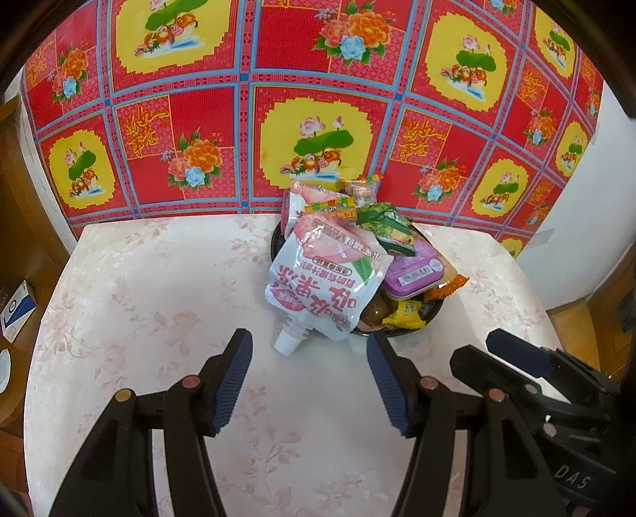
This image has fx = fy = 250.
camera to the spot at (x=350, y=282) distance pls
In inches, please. 6.3 inches
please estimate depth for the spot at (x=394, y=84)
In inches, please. 6.8 inches
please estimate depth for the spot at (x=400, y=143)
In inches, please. 8.9 inches
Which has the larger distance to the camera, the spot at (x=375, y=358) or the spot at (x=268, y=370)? the spot at (x=268, y=370)
